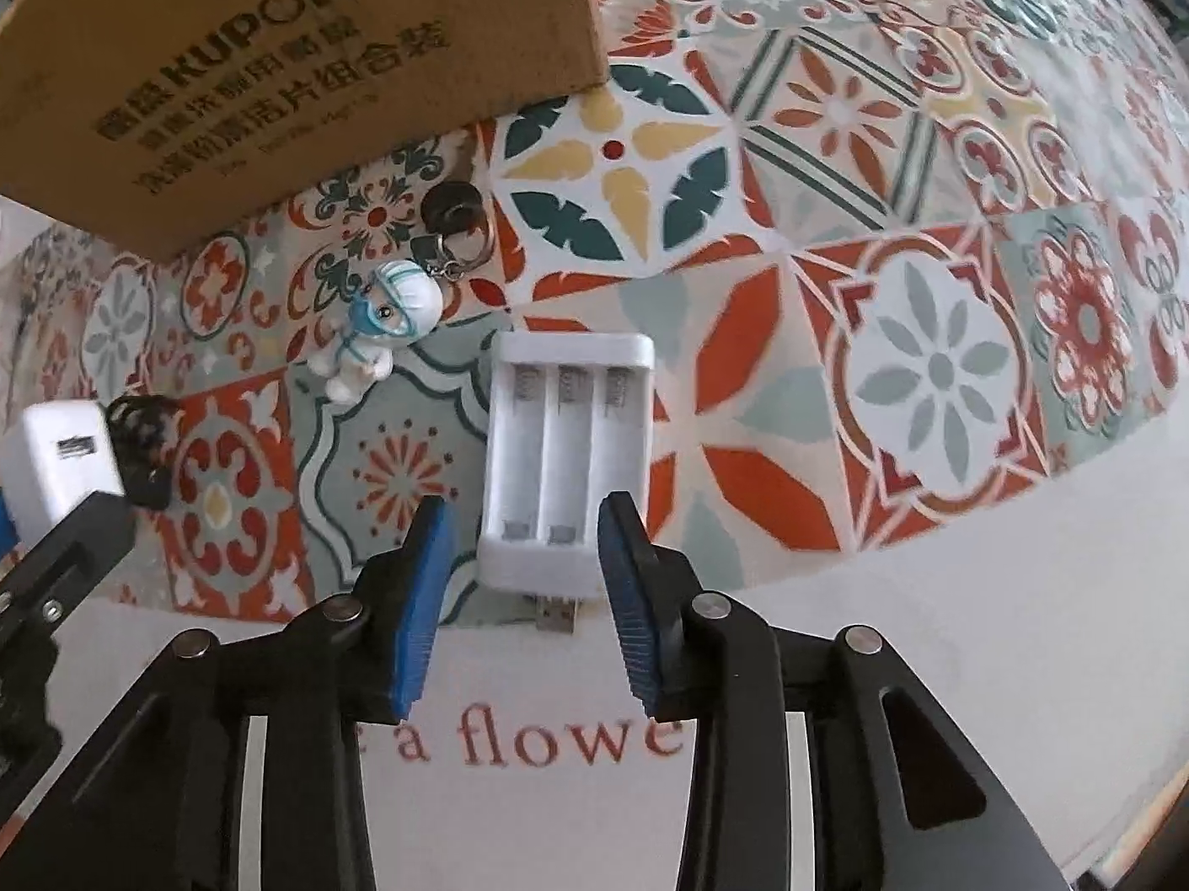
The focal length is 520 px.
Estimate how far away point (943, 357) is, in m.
0.128
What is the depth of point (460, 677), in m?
0.152
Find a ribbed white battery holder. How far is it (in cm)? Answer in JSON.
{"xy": [568, 462], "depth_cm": 15.2}
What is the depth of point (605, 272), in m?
0.162
